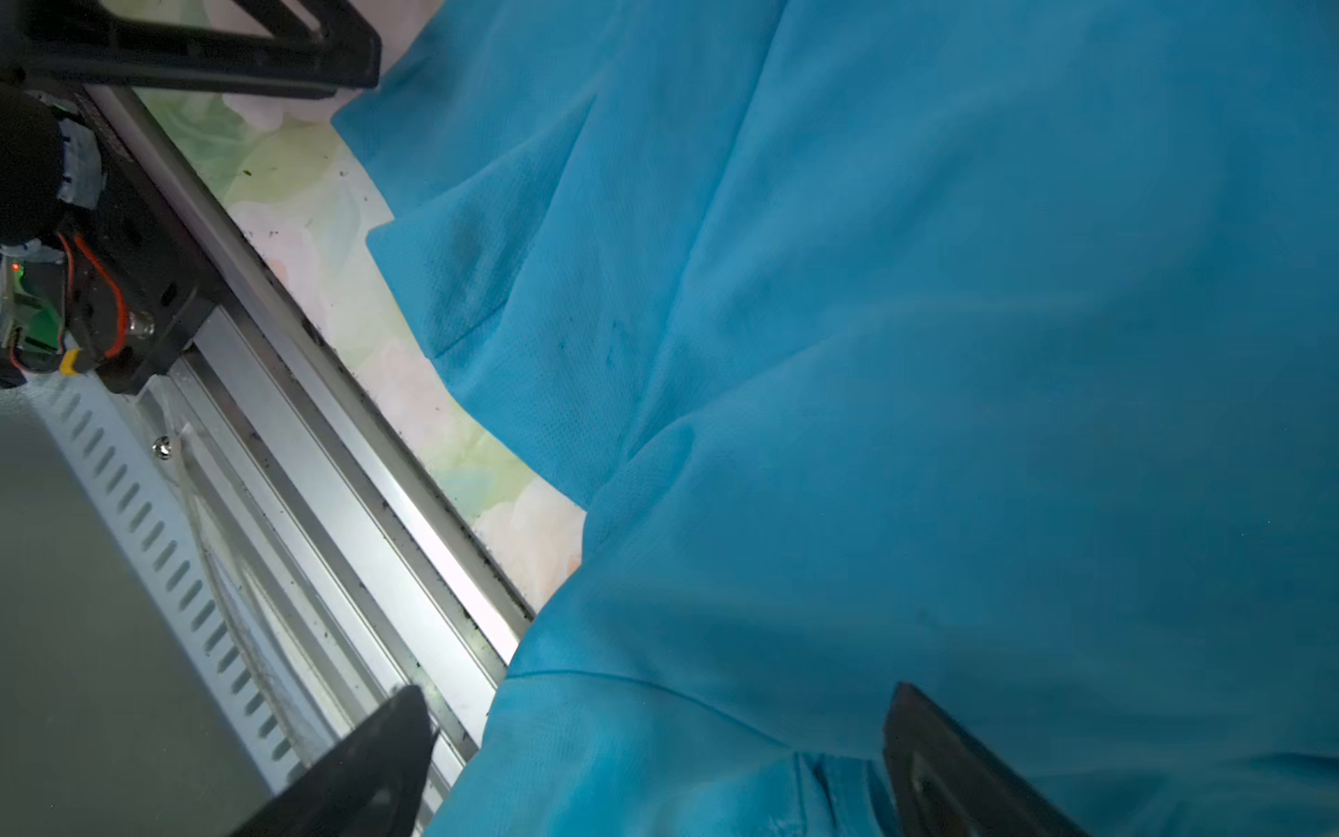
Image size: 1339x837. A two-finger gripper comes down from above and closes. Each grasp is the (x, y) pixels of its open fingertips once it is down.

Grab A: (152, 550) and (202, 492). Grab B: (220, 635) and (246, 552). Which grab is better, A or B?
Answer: B

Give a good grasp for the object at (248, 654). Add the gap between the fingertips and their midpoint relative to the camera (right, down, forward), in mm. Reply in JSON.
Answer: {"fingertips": [[234, 652], [273, 621]], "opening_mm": 26, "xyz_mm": [-172, 77, 199]}

